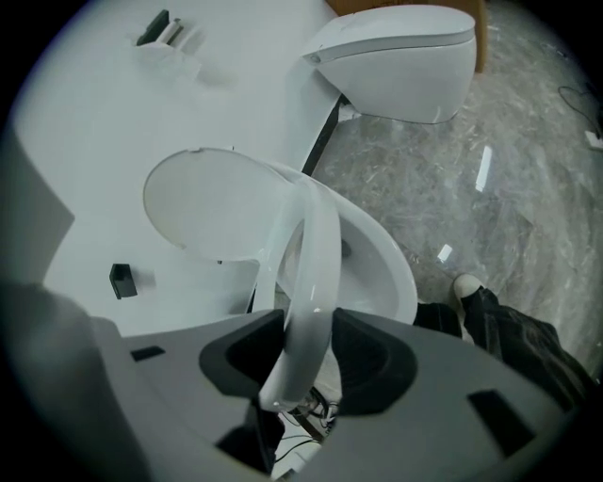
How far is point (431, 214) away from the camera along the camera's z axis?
0.502 meters

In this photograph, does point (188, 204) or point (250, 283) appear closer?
point (188, 204)

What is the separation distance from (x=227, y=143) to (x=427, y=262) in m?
1.067

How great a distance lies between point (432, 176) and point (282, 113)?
0.816 m

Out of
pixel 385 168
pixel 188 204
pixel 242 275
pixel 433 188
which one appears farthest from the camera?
pixel 242 275

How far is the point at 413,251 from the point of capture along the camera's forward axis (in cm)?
55.6

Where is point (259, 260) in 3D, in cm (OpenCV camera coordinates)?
(-18.1, 8.0, 52.7)

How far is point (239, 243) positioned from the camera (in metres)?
0.475

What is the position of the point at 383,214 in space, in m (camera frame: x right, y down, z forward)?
(0.381, -0.125, 0.651)

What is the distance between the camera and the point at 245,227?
18.09 inches

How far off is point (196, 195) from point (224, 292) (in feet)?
3.177

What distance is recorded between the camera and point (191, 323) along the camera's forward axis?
94.8cm

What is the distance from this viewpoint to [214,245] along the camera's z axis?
1.416 feet

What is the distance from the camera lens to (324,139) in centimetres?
86.5

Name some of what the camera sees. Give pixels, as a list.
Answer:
- seat ring (315,254)

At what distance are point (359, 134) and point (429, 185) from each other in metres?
0.518

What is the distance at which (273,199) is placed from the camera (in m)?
0.451

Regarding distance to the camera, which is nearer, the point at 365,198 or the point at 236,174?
the point at 236,174
